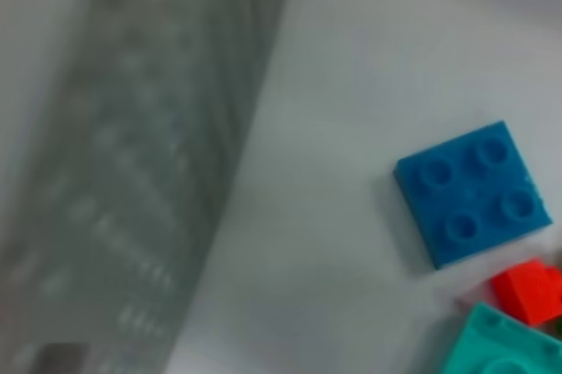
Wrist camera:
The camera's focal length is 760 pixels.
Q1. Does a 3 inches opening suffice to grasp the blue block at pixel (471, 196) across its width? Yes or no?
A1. yes

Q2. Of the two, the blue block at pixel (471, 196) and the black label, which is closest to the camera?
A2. The black label sits closer.

